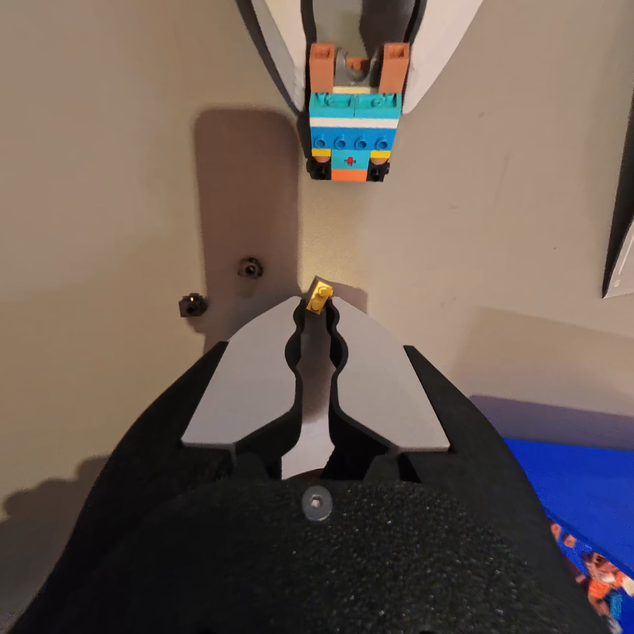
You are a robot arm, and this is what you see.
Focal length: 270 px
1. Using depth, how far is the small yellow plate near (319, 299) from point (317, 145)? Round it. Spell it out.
seven centimetres
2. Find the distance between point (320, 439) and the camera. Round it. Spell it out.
seventeen centimetres
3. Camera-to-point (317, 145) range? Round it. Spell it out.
eleven centimetres
